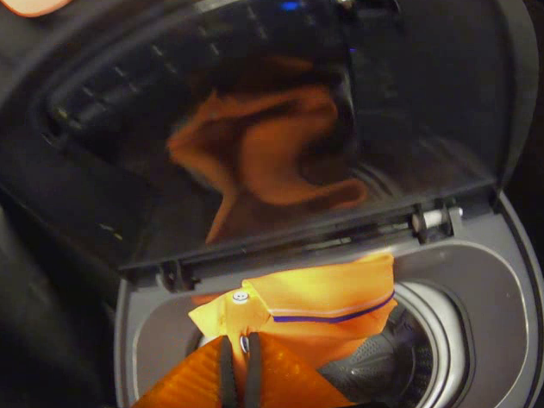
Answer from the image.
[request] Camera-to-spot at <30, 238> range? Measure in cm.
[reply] 47.5 centimeters
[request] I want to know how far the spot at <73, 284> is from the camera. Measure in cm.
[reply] 54.8 centimeters
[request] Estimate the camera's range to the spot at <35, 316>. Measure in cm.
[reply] 39.1 centimeters
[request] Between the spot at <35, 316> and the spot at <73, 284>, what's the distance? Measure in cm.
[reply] 16.5 centimeters
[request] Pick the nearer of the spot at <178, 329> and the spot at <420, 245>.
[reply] the spot at <420, 245>
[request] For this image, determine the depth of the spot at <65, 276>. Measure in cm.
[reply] 53.7 centimeters
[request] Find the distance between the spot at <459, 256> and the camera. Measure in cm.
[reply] 20.3 centimeters
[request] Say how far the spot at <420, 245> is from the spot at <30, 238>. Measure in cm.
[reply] 75.5 centimeters
